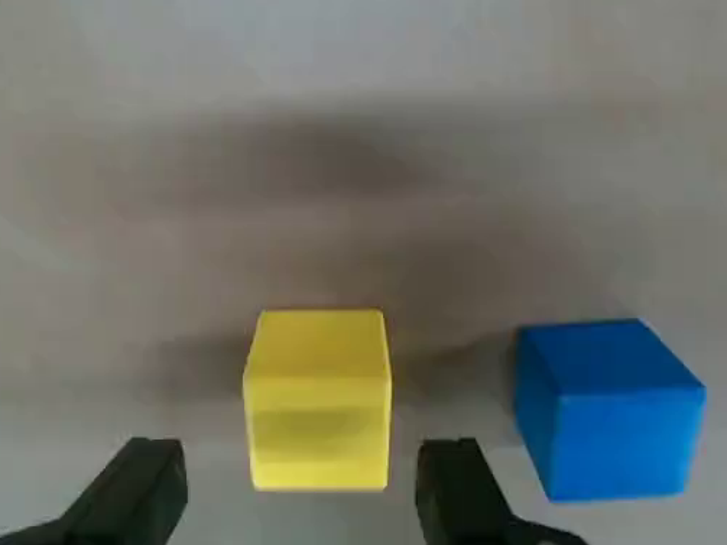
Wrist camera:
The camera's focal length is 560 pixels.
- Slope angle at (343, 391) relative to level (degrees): 4
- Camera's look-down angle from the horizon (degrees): 66
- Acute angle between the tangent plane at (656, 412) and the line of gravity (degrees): 88
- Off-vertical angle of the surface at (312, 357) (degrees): 1
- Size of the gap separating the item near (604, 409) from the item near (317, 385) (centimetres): 5.5
